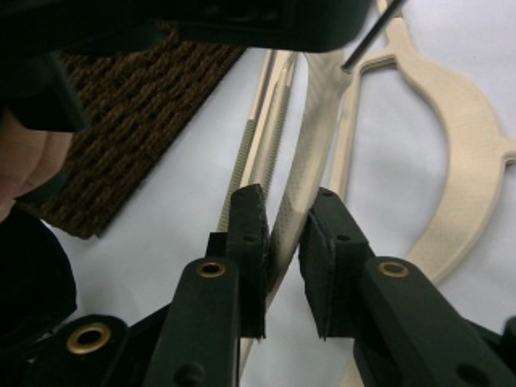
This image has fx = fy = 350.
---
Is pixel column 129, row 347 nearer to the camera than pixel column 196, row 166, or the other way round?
I'd say pixel column 129, row 347.
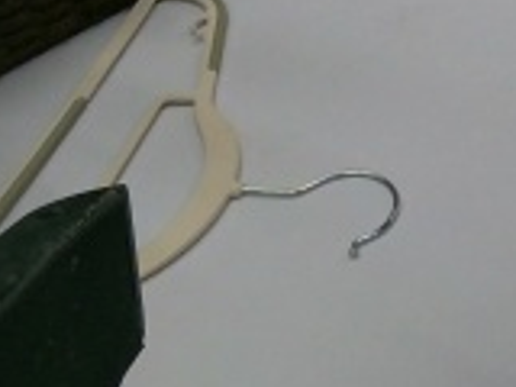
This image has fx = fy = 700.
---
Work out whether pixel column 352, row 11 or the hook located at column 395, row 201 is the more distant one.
Pixel column 352, row 11 is farther.
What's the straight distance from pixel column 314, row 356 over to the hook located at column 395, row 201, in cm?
Roughly 8.4 centimeters.
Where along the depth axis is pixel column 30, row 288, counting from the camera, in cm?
7.3 centimeters or so.
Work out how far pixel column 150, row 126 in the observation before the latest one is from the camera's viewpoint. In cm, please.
Looks like 27.0 centimeters.
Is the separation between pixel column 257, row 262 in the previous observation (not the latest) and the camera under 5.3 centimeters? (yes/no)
No.
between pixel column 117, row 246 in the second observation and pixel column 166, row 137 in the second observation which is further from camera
Looks like pixel column 166, row 137 in the second observation.
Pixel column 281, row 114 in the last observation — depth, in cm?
It's about 38.0 centimeters away.
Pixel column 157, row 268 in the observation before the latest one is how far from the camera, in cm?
22.5 centimeters from the camera.
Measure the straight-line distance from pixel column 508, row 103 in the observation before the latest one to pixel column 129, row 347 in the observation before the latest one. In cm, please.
They're about 17.2 centimeters apart.
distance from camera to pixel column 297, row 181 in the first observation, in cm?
It's roughly 8.7 centimeters from the lens.
